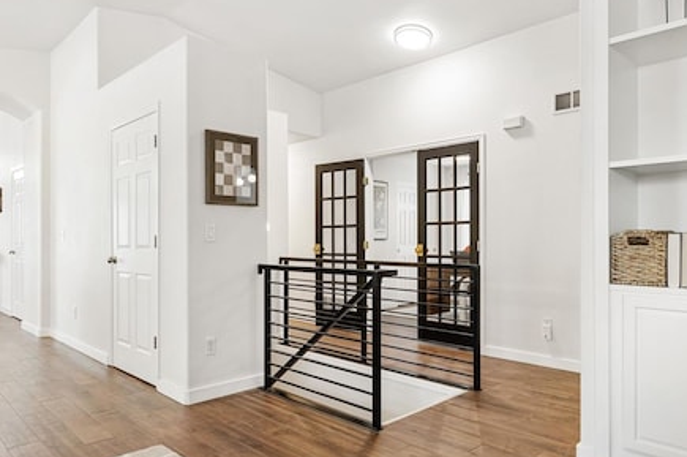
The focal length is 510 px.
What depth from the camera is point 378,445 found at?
2.79 m

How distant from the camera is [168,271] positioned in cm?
378

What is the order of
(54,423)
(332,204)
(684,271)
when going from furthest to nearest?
(332,204), (54,423), (684,271)

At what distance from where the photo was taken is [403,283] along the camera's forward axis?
7890 millimetres

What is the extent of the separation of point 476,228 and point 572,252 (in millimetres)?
1011

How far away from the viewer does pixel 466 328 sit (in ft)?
16.5

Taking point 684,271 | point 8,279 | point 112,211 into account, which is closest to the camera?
point 684,271

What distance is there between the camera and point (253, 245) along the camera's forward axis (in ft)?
12.8

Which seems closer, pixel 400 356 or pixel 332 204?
pixel 400 356

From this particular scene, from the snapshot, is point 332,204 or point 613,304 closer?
point 613,304

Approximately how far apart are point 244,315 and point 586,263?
7.94 feet

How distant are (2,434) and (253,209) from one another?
6.61 ft

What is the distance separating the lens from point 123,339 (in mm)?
4464

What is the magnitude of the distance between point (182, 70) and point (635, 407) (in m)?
3.38

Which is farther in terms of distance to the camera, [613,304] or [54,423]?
[54,423]

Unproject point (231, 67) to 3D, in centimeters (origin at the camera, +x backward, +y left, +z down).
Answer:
(-381, 81, -118)

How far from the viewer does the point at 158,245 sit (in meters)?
3.90

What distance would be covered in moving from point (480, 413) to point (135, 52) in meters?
4.51

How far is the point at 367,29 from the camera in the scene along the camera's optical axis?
5040mm

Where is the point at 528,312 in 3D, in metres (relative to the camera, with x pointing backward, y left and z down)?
(-4.51, -1.68, 0.75)

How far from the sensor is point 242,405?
3477 mm

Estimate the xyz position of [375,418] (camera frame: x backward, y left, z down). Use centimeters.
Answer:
(-307, -20, 114)

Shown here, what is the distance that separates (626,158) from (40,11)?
17.7ft
